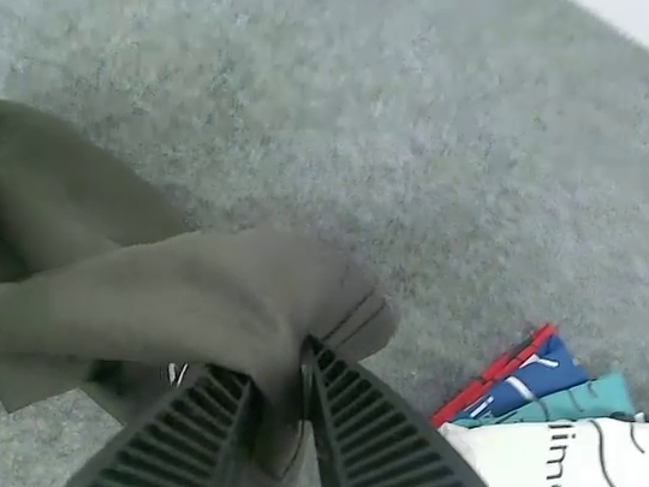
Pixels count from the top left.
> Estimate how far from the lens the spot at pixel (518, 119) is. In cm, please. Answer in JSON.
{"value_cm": 39.5}
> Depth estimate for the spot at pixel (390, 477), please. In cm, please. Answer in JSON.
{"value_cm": 8.7}
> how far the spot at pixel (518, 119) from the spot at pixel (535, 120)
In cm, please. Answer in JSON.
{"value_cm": 1.4}
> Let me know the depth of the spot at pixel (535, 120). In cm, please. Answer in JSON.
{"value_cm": 39.9}
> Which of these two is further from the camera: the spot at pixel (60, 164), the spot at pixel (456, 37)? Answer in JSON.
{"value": "spot at pixel (456, 37)"}
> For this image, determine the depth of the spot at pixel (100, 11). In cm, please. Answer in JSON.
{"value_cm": 32.5}
